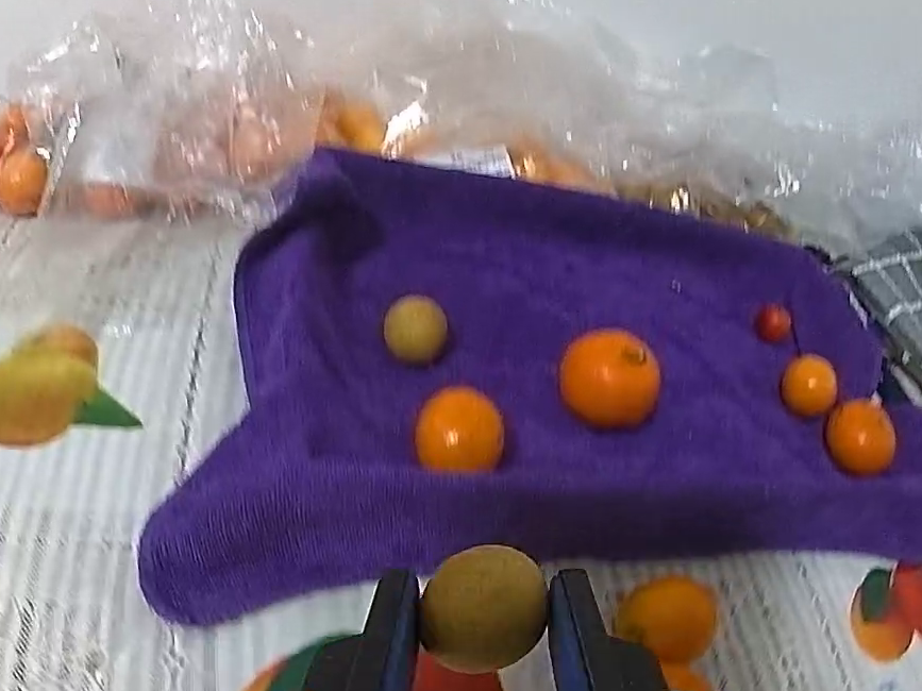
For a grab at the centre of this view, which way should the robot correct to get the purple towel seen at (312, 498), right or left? Left.
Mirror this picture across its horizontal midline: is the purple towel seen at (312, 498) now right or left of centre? Left.
